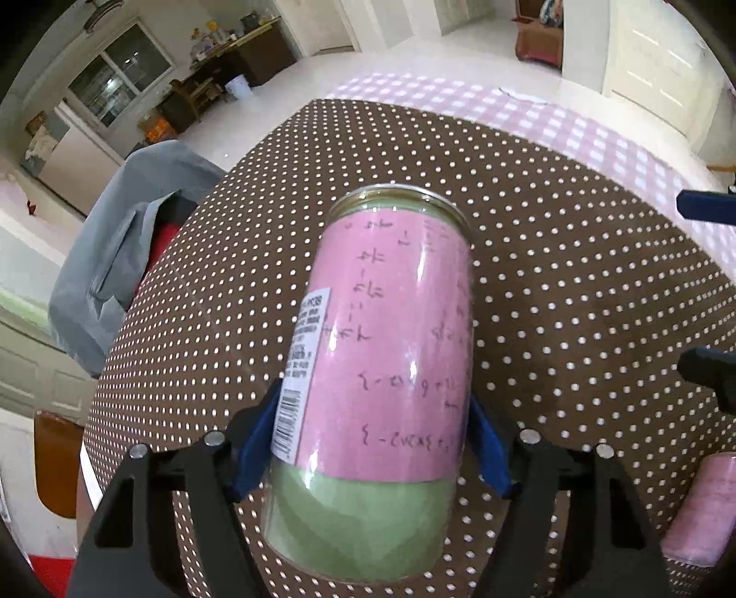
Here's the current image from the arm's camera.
> Pixel (303,144) is less than 10 centimetres from camera, true?
No.
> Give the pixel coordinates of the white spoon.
Not in view.
> For this image, is the camera closer to pixel (370,344) or not, when compared with the brown dotted tablecloth located at (574,299)?
Yes.
